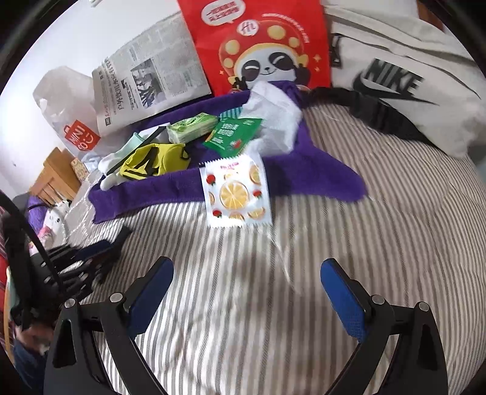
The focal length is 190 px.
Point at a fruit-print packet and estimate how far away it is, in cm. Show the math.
Location: (237, 199)
Edge pixels: (230, 157), (241, 226)
Apparent span = √((241 - 230)² + (226 - 157)²) = 70 px
Actual span ≈ 6.3 cm
Distance from the camera = focal length · actual span / apparent span = 190 · 6.3 / 70 = 17.1 cm
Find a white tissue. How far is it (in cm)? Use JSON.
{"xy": [267, 103], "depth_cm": 18.7}
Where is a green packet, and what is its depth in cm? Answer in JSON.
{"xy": [231, 133], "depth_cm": 19.3}
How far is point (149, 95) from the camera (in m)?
0.31
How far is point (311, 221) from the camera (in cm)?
15.4
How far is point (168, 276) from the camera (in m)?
0.10
